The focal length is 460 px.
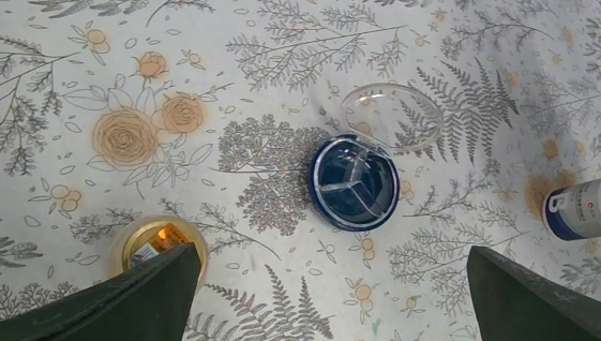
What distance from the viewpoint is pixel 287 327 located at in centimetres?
31.5

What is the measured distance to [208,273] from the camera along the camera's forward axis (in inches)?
12.07

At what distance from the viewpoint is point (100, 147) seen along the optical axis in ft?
1.00

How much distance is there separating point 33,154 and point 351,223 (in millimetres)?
209

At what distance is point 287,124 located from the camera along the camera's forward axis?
354 millimetres

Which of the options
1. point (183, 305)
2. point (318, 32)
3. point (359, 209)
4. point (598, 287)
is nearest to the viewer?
point (183, 305)

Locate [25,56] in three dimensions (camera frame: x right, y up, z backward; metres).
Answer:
(-0.171, 0.071, -0.305)

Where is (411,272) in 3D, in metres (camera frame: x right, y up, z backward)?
(0.089, -0.082, -0.358)

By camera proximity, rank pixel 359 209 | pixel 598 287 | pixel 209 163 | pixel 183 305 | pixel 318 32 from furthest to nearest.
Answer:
1. pixel 598 287
2. pixel 318 32
3. pixel 359 209
4. pixel 209 163
5. pixel 183 305

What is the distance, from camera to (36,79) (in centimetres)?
30.3

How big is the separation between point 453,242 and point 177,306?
29.6cm

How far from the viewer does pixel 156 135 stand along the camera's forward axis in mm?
319

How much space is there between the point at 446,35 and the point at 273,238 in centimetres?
25.9

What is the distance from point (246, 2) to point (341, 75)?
0.302ft

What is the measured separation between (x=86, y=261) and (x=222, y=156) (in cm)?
10.9

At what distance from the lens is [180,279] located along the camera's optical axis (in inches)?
5.41

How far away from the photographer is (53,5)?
319 millimetres

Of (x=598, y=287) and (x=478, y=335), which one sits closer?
(x=478, y=335)

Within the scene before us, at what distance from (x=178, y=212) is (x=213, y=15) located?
0.15 m

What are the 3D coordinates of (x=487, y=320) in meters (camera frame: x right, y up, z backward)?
(0.054, -0.043, -0.126)

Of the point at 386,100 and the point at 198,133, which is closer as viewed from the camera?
the point at 198,133

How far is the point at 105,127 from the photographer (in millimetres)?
310

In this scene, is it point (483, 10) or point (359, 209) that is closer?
point (359, 209)
